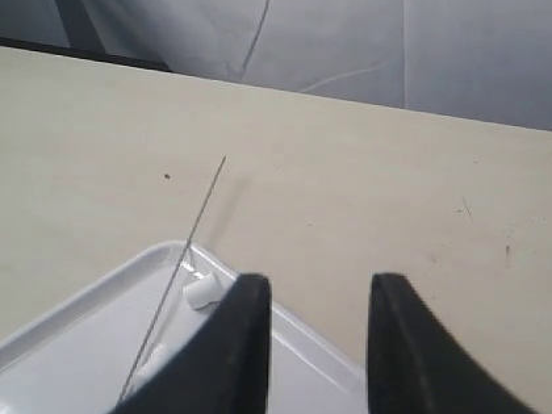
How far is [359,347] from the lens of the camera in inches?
17.37

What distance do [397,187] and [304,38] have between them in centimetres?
33.1

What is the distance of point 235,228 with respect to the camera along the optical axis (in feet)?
1.795

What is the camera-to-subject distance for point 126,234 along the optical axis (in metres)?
0.553

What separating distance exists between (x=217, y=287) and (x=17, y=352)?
0.137 m

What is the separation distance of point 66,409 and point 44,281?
0.407 feet

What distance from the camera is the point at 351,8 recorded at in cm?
76.1

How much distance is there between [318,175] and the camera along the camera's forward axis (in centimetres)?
59.2

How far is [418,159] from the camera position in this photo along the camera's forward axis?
59.5 cm

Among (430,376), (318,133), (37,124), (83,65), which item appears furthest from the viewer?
(83,65)

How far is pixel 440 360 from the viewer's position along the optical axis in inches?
3.44

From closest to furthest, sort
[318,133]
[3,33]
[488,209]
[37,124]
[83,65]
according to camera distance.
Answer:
[488,209]
[318,133]
[37,124]
[83,65]
[3,33]

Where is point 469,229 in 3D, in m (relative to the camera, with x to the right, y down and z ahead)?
(0.156, 0.018, 0.517)

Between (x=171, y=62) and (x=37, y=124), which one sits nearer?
(x=37, y=124)

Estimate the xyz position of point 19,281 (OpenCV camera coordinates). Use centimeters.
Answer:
(-19.6, 5.6, 52.4)

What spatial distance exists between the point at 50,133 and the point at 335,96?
36.0cm

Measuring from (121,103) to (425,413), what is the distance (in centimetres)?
68.9

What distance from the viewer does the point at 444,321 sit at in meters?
0.449

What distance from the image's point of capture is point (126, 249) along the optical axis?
0.540 m

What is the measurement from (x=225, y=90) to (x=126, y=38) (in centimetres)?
49.1

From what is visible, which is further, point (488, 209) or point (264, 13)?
point (264, 13)

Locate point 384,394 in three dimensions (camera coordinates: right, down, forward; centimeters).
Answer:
(1.7, 2.9, 10.2)
